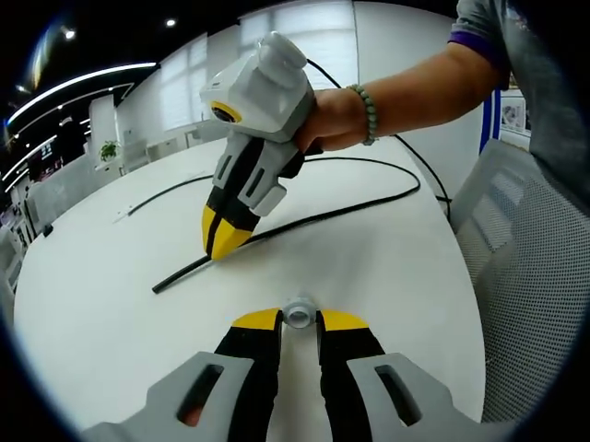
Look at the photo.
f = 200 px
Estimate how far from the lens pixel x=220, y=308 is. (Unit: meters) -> 0.145 meters
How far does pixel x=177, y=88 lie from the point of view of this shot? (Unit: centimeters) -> 277.4 centimeters
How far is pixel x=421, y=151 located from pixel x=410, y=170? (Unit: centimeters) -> 201.2 centimeters
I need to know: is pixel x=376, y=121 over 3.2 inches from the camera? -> yes
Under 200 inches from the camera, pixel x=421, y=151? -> yes
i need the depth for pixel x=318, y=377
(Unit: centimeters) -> 9.7 centimeters
